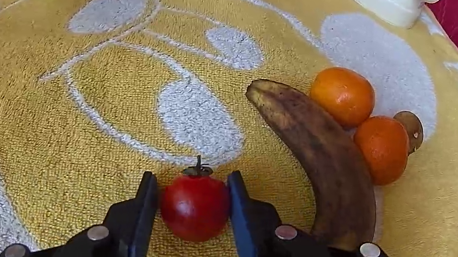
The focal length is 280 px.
Operator: The small red fruit at (x=195, y=208) — how wide is it in reality? Give it in centimetres. Round it. Use a full sentence.
Robot: In reality, the small red fruit at (x=195, y=208) is 3 cm wide.
Operator: What's farther from the viewpoint: the counter at (x=12, y=126) or the small red fruit at (x=195, y=208)? Use a full sentence.
Robot: Of the two, the counter at (x=12, y=126) and the small red fruit at (x=195, y=208), the farther is the counter.
